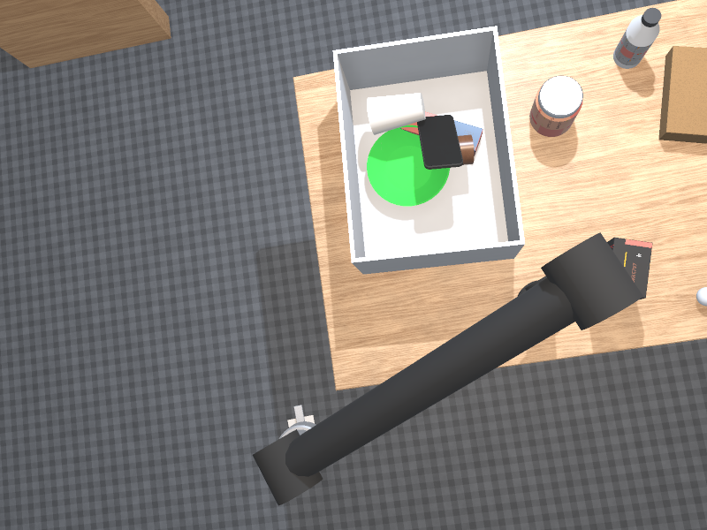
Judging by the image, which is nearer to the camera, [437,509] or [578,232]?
[578,232]

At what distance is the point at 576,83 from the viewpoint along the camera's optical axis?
3.836 ft

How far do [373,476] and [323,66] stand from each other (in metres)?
1.306

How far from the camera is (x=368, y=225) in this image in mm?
1298

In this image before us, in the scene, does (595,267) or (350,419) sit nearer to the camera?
(595,267)

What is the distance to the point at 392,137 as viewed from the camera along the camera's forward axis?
128.7cm

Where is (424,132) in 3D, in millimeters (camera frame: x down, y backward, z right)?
(-252, -1216, 136)

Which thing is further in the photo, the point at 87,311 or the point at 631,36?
the point at 87,311

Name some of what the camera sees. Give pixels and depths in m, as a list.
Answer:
- cup (394, 111): 1.205 m
- plate (403, 170): 1.290 m
- bottle (637, 39): 1.165 m
- phone (439, 142): 1.194 m

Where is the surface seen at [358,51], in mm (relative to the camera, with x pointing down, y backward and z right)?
(-395, -1179, 9)

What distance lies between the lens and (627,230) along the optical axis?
4.034 ft

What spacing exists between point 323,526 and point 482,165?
1.205 m

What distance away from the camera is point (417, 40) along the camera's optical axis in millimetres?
1162

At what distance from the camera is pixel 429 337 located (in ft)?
4.114

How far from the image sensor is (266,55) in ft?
6.977

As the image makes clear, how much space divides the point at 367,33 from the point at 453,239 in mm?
1094

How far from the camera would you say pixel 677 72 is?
1213mm

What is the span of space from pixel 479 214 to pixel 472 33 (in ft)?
1.120
